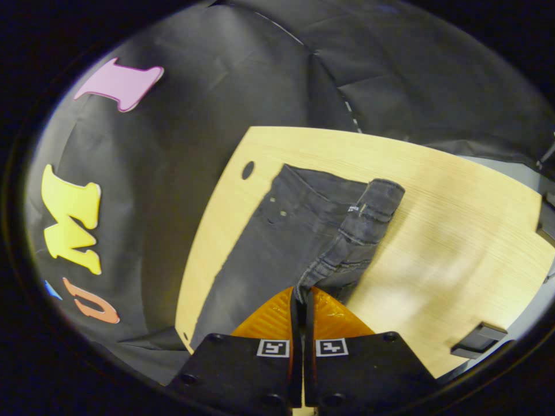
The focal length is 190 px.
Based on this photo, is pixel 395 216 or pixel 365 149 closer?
pixel 395 216

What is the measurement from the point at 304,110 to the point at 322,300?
0.682 meters

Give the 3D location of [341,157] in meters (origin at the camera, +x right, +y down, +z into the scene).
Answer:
(0.104, -0.095, 0.284)

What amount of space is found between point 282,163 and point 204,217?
0.364 meters

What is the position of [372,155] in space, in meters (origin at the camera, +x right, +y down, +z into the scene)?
(0.140, -0.091, 0.244)

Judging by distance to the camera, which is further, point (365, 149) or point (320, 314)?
point (365, 149)

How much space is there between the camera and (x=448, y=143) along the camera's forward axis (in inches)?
22.27

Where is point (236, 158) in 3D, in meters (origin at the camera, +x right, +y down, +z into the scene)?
(-0.133, -0.178, 0.561)

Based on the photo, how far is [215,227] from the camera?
51.6 cm

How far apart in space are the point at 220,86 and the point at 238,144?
0.787 ft

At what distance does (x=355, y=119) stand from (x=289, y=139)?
594 mm

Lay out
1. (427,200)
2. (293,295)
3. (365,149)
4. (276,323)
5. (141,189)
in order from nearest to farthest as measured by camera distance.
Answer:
(276,323) < (293,295) < (427,200) < (365,149) < (141,189)

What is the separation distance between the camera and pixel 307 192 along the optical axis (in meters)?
0.297

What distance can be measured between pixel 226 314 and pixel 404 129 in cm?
105.7

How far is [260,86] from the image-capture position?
50.2cm

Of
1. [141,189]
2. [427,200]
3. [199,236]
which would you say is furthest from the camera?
[199,236]

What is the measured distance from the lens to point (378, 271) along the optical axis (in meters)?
0.193

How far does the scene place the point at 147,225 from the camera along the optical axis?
49.2cm

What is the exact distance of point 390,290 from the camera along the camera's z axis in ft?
0.569

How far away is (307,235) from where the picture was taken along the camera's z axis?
273 mm

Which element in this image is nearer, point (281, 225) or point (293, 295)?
point (293, 295)

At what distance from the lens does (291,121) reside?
1.996 feet

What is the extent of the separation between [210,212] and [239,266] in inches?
10.50
